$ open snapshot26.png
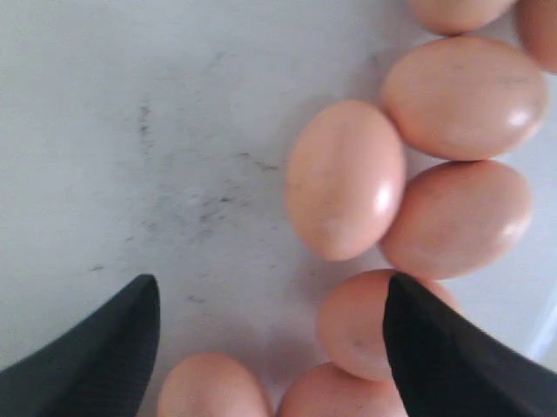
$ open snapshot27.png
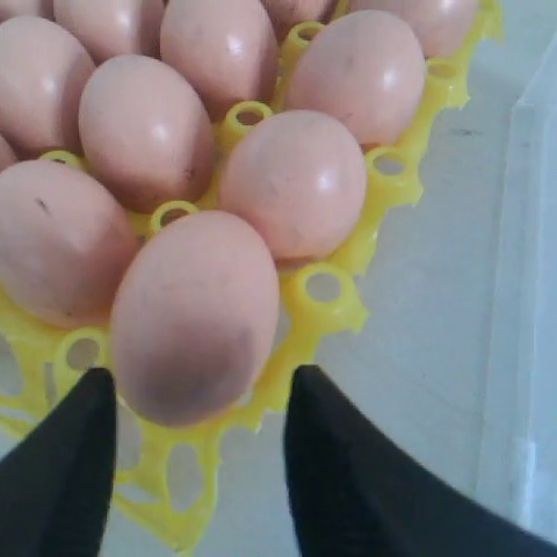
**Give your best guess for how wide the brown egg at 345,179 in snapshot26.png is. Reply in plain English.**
It's about 1.6 in across.

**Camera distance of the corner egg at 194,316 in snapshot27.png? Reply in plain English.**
It's roughly 4.9 in from the lens.

